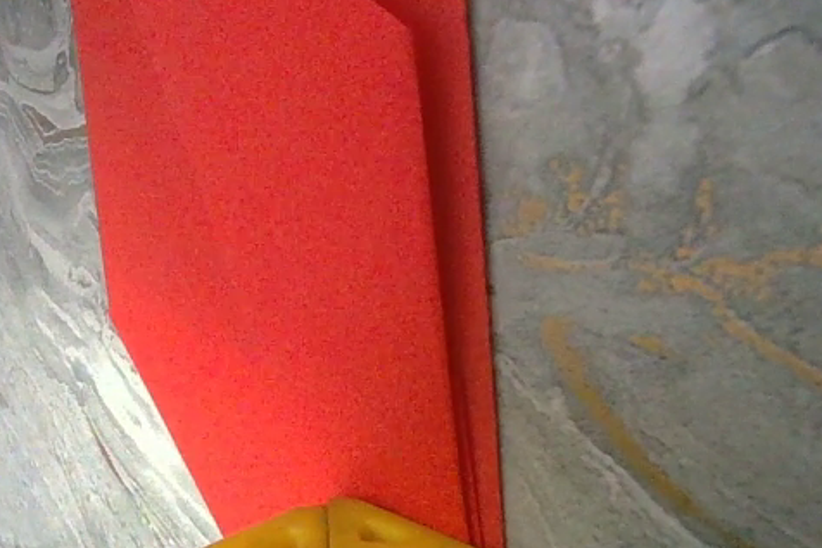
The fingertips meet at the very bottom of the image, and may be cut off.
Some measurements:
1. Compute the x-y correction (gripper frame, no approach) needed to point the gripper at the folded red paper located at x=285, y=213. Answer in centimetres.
left: 0.6 cm / up: 4.1 cm
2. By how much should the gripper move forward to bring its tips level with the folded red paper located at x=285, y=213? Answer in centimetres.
1.9 cm
